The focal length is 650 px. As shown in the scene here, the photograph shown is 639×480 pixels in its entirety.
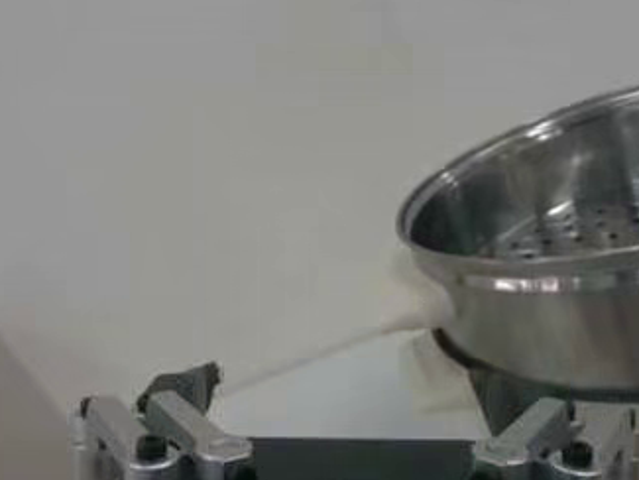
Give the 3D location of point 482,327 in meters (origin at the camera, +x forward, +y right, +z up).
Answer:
(0.343, 0.086, -0.046)

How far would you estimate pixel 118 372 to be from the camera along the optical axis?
79.5 centimetres

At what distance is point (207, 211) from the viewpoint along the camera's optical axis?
737 mm

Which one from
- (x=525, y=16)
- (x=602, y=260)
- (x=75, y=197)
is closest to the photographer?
(x=602, y=260)

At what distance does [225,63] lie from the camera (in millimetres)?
691

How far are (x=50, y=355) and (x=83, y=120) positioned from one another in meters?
0.289

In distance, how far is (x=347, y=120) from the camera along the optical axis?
0.710 m

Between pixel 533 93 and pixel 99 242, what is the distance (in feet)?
1.690

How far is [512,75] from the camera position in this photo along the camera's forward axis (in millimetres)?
692

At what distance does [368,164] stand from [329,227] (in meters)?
0.085

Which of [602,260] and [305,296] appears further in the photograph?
[305,296]

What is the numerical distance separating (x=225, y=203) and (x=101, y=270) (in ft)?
0.549

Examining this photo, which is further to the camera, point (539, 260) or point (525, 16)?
point (525, 16)

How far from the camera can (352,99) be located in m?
0.702

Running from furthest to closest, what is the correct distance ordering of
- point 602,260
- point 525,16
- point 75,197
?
point 75,197 → point 525,16 → point 602,260

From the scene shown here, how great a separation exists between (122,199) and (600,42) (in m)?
0.550

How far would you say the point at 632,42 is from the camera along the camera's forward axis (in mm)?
676

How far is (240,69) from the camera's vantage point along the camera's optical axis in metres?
0.693

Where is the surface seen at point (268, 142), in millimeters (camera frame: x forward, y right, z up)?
(716, -57, 108)

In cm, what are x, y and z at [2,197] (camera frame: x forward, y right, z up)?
(72.8, -35.8, 4.8)

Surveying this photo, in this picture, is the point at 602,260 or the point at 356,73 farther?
the point at 356,73

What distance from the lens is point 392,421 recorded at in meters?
0.606

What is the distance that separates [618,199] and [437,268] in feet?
0.767
